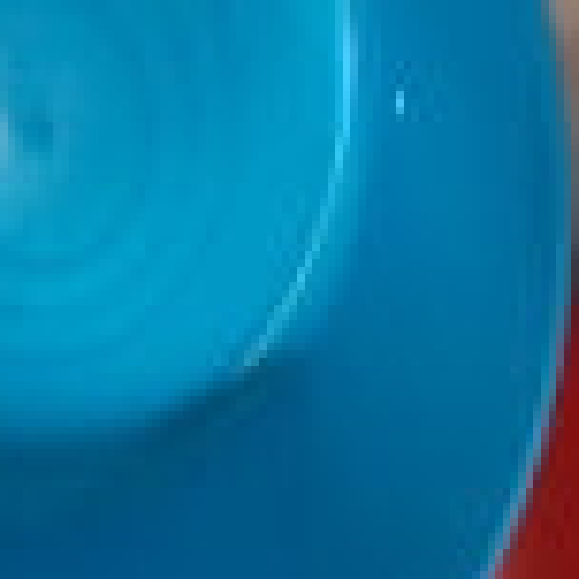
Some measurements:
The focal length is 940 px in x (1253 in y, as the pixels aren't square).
Please give distance of the surface at 3,491 from the surface at 239,95. (Unit: centimeters) Return JSON.
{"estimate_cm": 5.9}
How much is the distance from the surface at 415,217 to the surface at 118,3? (Unit: centimeters) Return JSON.
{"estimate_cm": 4.4}
Find the depth of the surface at 514,331. (Unit: centimeters) Return JSON.
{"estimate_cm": 10.9}
Length of the straight line joining the surface at 514,331 and the surface at 483,521? (Unit: centimeters) Return JSON.
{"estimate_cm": 1.8}
distance from camera to the surface at 239,95? (Unit: centimeters) Return JSON.
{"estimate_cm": 12.9}
Is the surface at 118,3 more than 30 cm from where the picture was taken? Return JSON.
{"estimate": false}
In this image, which is closer: the surface at 3,491 or the surface at 118,26? Return JSON.
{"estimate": "surface at 118,26"}
depth of the surface at 415,217
(Unit: centimeters) Return JSON.
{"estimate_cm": 12.3}
